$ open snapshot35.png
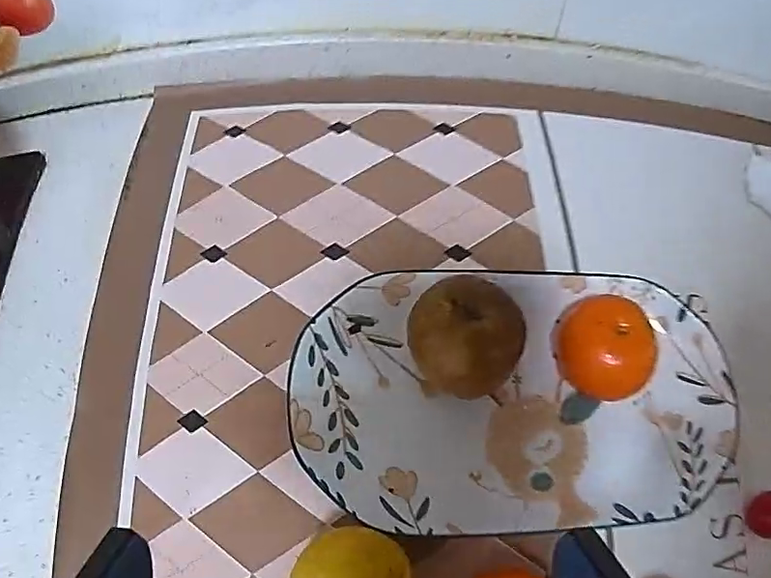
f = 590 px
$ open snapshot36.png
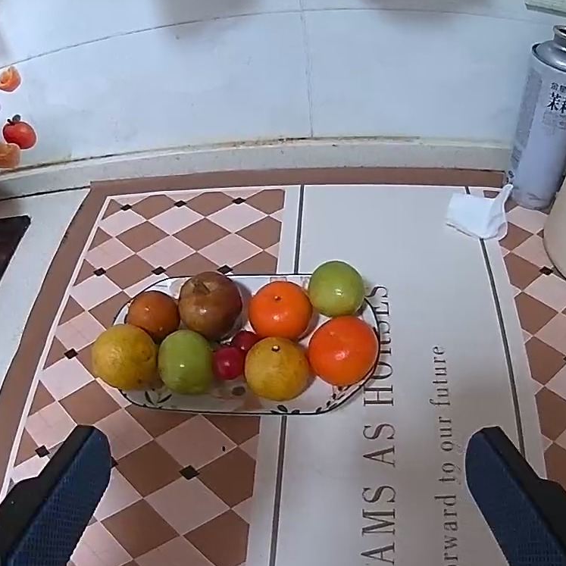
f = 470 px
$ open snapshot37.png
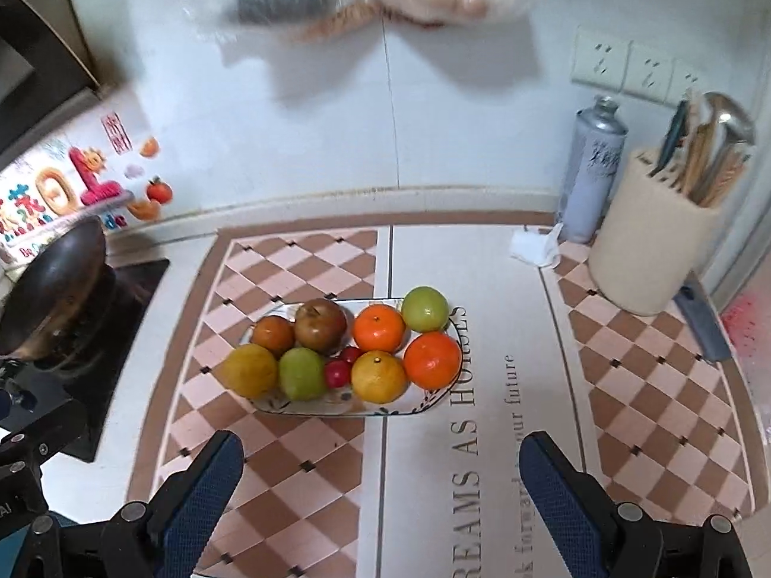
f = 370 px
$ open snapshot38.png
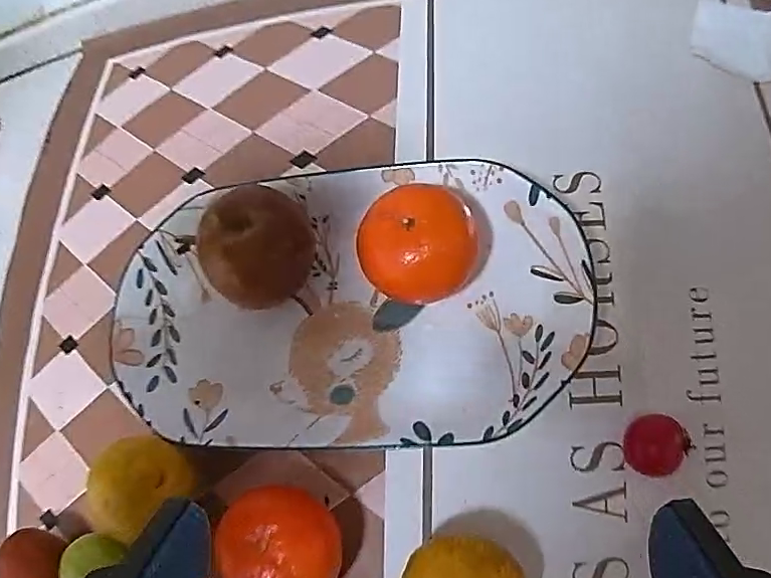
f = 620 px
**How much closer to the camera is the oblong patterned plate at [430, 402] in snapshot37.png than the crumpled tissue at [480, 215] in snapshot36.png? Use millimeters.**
162mm

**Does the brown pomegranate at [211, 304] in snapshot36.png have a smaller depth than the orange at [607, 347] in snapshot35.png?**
No

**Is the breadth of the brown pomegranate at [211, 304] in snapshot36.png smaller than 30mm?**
No

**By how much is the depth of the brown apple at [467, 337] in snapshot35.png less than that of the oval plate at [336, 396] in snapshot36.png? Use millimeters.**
116mm

